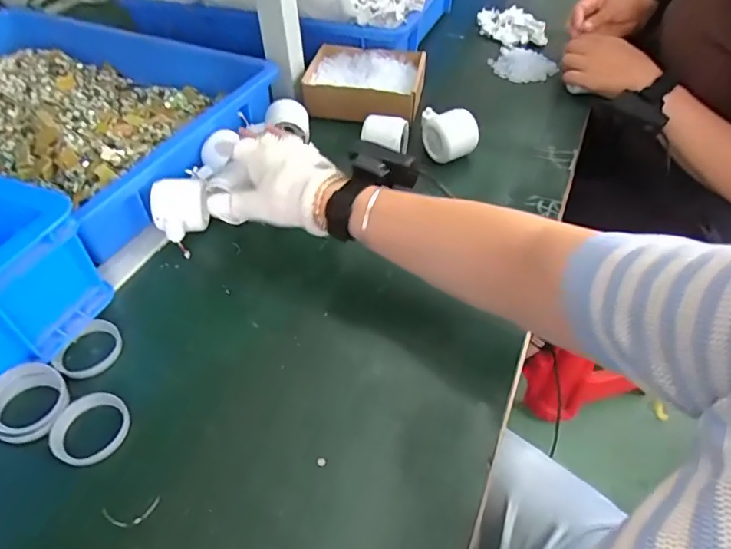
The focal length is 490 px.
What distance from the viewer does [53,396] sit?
0.433 m

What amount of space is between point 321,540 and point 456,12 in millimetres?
1022

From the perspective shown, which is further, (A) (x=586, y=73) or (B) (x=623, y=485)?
(A) (x=586, y=73)

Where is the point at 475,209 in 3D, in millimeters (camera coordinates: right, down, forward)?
(90, -53, 400)

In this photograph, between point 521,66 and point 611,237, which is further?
point 521,66

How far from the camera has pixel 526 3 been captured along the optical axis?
1277mm

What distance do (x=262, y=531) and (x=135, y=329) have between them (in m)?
0.237

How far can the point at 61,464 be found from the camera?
0.393 meters

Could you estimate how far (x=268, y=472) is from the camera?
38.2cm

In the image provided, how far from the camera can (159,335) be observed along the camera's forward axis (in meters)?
0.479

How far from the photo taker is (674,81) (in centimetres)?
66.6

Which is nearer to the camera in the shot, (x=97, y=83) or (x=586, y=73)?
(x=586, y=73)

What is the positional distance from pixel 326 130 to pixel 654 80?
0.471 meters

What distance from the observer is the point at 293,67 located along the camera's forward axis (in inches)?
28.87

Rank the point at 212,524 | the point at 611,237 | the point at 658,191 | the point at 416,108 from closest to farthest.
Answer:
the point at 611,237 → the point at 212,524 → the point at 416,108 → the point at 658,191

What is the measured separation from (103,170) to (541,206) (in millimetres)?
526

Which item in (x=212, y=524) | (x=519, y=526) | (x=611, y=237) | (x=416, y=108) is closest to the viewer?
(x=611, y=237)

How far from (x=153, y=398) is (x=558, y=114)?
0.673 metres

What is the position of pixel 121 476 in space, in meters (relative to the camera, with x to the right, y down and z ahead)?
(-0.193, 0.160, 0.387)

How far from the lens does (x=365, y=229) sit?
1.497 ft

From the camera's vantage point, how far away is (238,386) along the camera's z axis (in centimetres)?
43.5

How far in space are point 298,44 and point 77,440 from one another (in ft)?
1.901

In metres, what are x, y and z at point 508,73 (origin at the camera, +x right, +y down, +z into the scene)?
(0.239, -0.335, 0.814)
